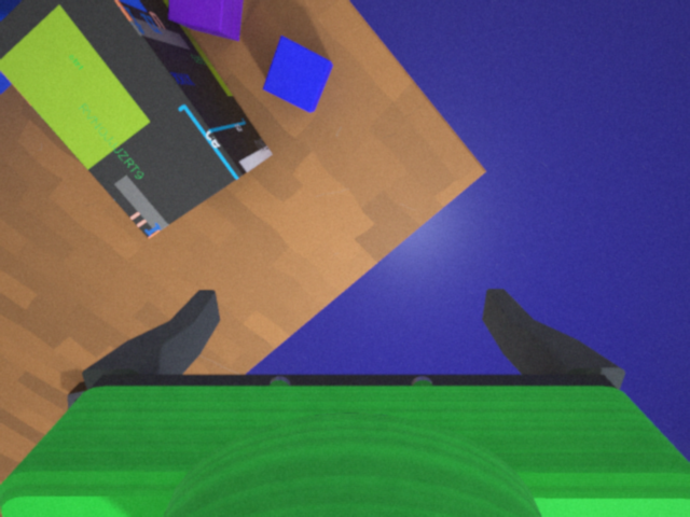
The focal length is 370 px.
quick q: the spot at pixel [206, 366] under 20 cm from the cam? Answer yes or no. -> no
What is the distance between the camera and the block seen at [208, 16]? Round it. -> 25 cm
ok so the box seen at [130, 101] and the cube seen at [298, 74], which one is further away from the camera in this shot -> the cube
